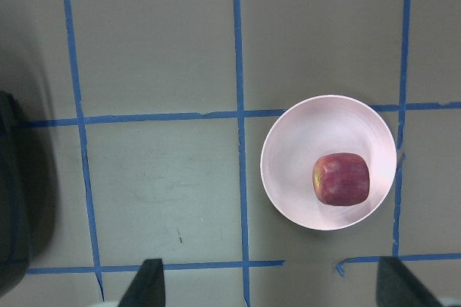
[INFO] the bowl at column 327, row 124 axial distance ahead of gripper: 38.2cm
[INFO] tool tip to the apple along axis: 30.9cm
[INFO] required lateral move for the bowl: right
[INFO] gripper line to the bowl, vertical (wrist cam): up 4.4cm
